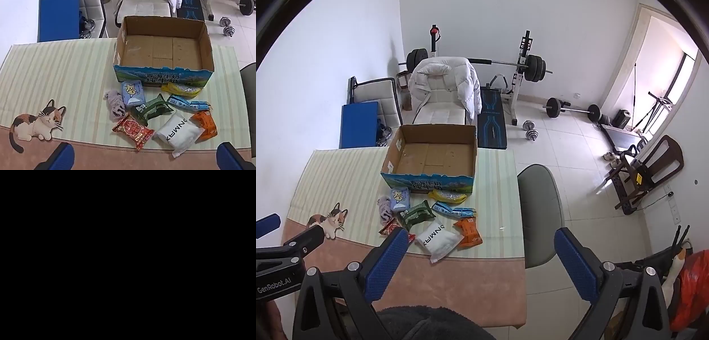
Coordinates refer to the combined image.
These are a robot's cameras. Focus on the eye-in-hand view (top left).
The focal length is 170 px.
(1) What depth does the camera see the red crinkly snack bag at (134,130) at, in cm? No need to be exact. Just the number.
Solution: 55
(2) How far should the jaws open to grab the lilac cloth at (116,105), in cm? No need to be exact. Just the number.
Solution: 6
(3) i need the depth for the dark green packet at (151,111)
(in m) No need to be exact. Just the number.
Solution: 0.58
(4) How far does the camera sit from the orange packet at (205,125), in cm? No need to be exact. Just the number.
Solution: 55
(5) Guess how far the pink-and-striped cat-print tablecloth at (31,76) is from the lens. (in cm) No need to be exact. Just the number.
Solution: 64
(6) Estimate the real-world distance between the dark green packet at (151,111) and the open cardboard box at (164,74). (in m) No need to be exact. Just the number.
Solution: 0.13
